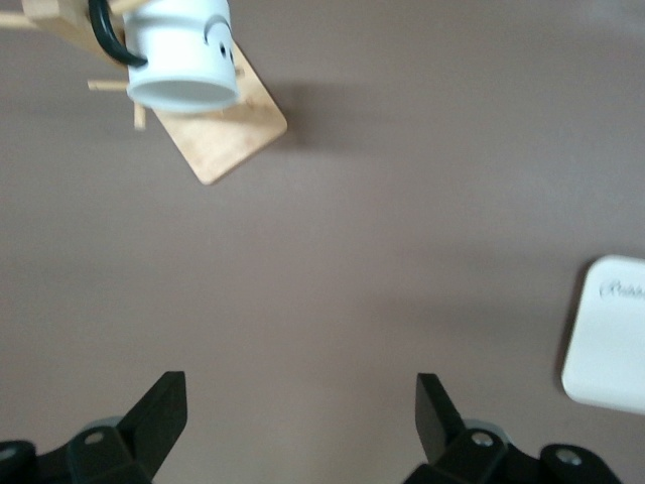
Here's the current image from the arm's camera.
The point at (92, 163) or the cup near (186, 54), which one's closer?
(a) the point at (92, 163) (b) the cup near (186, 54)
(b) the cup near (186, 54)
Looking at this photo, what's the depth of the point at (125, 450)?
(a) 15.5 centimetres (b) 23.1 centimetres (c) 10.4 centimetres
(c) 10.4 centimetres
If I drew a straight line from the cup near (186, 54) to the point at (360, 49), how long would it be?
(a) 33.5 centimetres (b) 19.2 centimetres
(a) 33.5 centimetres
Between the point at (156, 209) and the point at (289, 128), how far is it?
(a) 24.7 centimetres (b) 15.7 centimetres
(a) 24.7 centimetres
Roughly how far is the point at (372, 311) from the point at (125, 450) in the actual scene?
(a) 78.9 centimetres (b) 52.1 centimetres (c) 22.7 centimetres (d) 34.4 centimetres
(b) 52.1 centimetres
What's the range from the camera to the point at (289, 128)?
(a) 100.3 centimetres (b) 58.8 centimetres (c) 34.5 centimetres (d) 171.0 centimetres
(b) 58.8 centimetres
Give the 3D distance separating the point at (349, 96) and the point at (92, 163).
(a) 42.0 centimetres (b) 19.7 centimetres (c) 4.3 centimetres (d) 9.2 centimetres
(a) 42.0 centimetres
